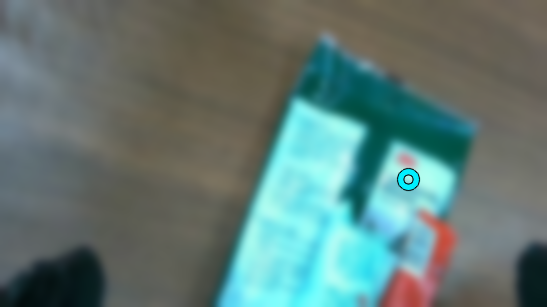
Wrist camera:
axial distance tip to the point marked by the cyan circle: 15.3 centimeters
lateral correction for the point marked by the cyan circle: right: 6.5 centimeters
